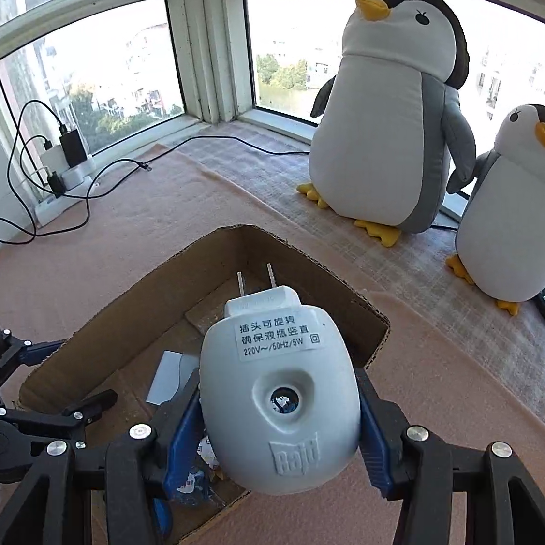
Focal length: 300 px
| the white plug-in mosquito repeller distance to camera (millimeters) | 84 |
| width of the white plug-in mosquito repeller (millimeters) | 49 |
